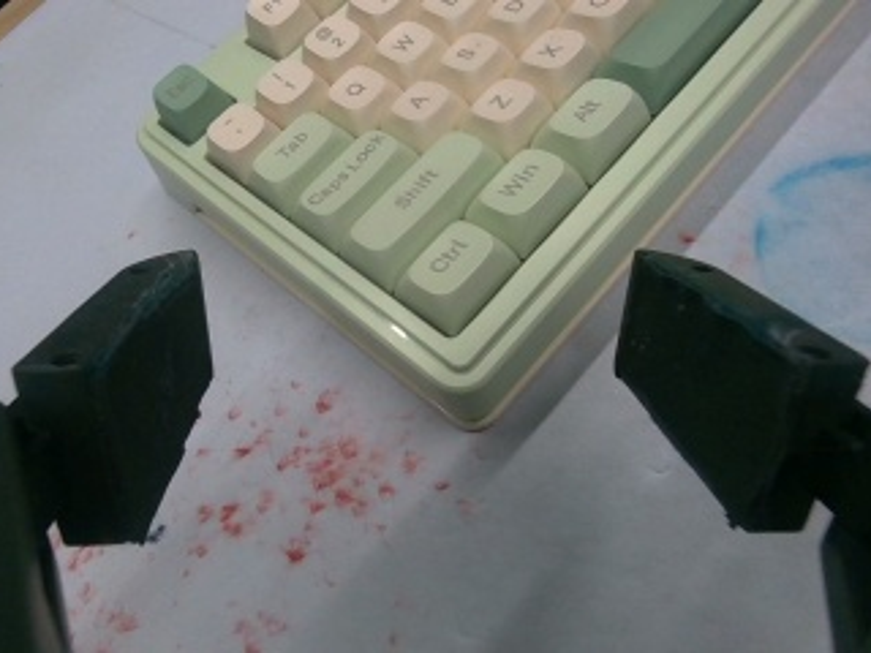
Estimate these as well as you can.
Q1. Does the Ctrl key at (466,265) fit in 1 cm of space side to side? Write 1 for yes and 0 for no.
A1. 0

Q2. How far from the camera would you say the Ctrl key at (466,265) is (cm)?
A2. About 12.1 cm from the camera.

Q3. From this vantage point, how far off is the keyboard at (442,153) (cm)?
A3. I'd say 13.7 cm.

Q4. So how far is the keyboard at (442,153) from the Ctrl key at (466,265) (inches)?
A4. Looks like 1.3 in.

